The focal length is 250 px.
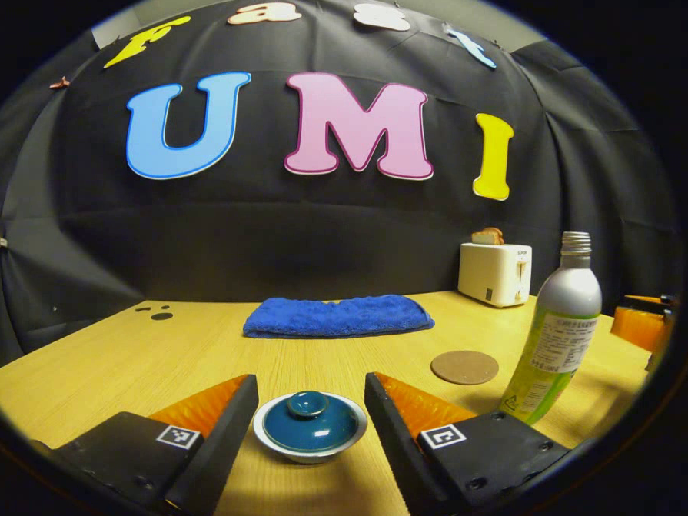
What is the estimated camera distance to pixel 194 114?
15.87 inches

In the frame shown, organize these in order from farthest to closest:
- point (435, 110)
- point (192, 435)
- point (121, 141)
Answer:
point (435, 110) > point (121, 141) > point (192, 435)

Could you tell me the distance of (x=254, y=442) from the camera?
0.460ft

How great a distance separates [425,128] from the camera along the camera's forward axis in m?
0.539

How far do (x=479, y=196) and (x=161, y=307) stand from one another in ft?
3.125

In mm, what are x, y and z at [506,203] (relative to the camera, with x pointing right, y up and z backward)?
(520, 195, -640)

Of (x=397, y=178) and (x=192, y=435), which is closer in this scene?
(x=192, y=435)

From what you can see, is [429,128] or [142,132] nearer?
[142,132]

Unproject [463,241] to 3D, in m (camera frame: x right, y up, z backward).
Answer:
(0.348, 0.054, -0.656)

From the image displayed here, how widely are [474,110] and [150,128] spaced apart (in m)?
0.897

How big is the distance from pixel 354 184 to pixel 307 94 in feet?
0.911

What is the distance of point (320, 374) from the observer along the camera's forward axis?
289mm

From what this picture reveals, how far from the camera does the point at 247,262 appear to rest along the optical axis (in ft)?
1.793

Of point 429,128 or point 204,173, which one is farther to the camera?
point 429,128

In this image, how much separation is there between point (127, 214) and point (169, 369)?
1.497 ft

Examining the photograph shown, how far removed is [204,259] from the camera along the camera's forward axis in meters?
0.519

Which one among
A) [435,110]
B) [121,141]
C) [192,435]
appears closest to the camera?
[192,435]

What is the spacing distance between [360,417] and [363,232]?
49.2cm

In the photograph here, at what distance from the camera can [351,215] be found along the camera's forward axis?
1.864 feet

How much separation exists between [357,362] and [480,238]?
0.517m

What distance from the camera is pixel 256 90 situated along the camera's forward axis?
0.428 metres

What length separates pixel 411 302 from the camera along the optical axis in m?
0.530

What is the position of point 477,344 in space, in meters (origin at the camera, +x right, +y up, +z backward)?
(0.232, -0.159, -0.349)
